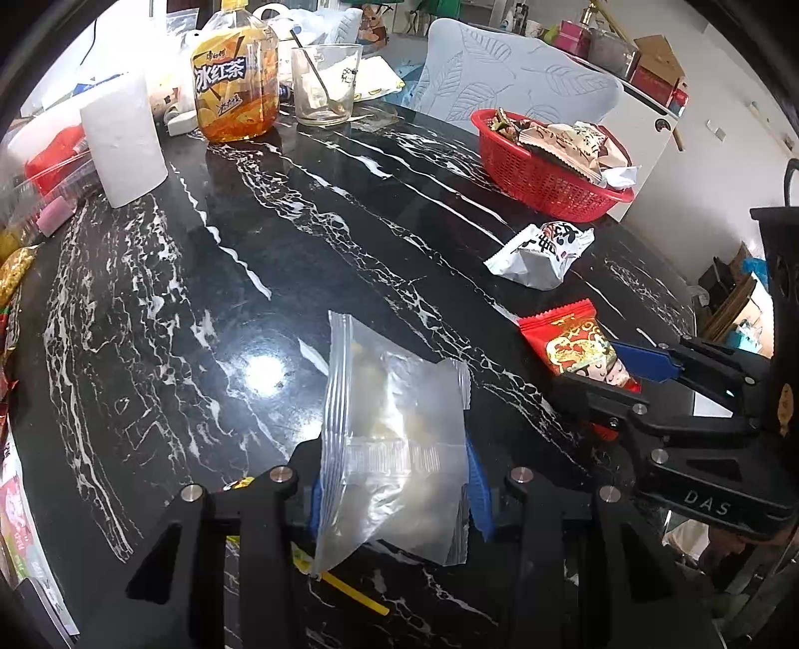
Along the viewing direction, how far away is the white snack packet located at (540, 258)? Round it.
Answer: About 0.17 m from the camera.
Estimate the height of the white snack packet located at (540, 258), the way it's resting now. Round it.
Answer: Its top is 0.03 m up.
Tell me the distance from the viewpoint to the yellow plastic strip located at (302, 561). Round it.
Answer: 0.09 m or so.
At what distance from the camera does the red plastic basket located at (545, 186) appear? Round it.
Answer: Roughly 0.21 m.
